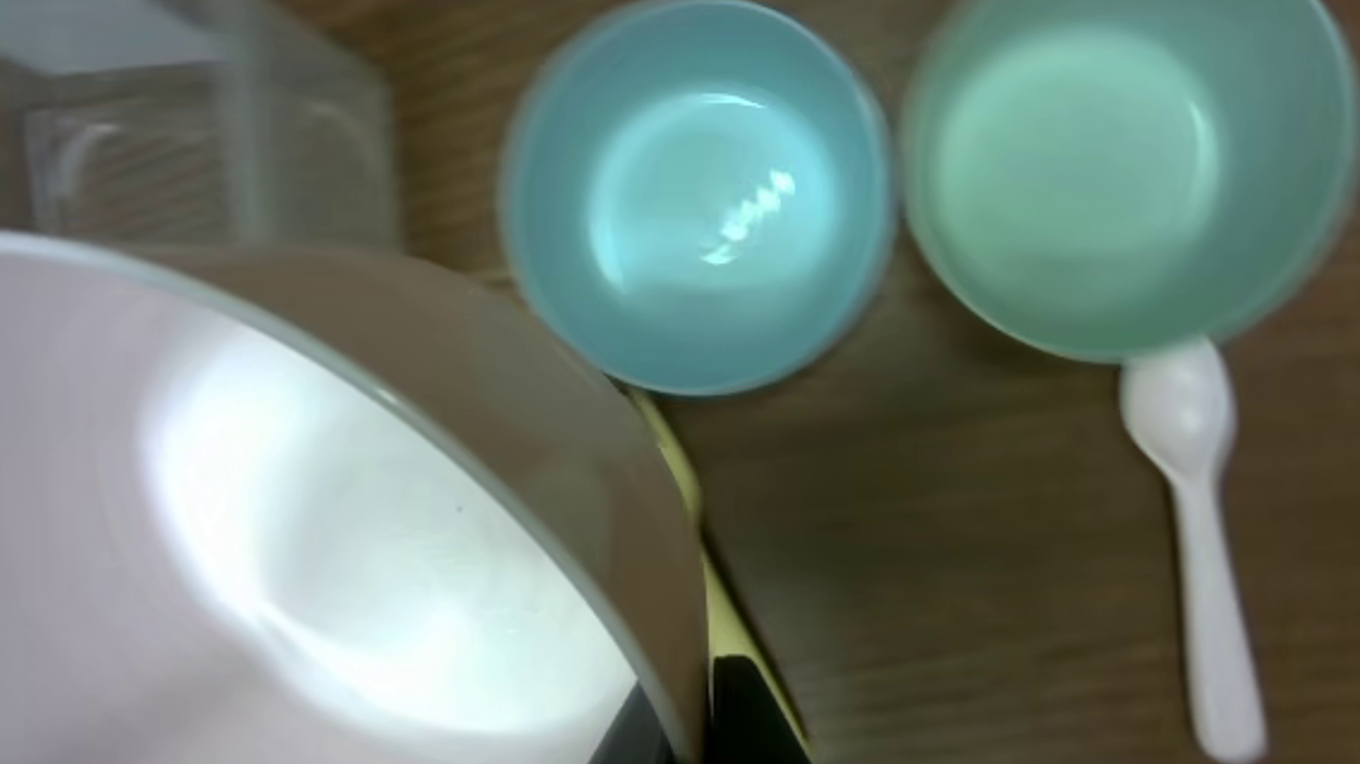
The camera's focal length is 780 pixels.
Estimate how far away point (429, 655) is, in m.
0.137
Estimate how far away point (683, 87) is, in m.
0.272
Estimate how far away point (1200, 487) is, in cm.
25.8
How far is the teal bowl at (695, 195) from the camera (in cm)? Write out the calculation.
Real span ≈ 14.0 cm
Opposite edges: (558, 54), (839, 335)
Span in pixels = sqrt((839 - 558)^2 + (335 - 54)^2) = 397 px
Distance = focal length * real span / span in pixels = 780 * 14.0 / 397 = 27.5 cm
